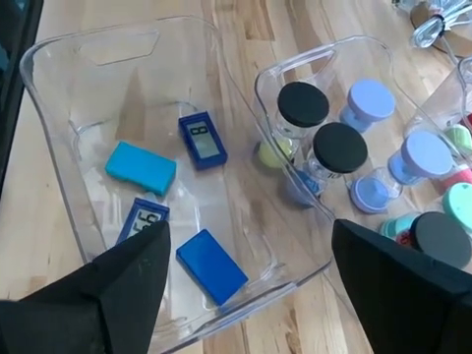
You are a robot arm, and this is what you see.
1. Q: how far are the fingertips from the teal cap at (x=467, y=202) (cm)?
24.2 cm
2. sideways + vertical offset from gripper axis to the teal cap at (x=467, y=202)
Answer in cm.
right by 18.8 cm / down by 5.5 cm
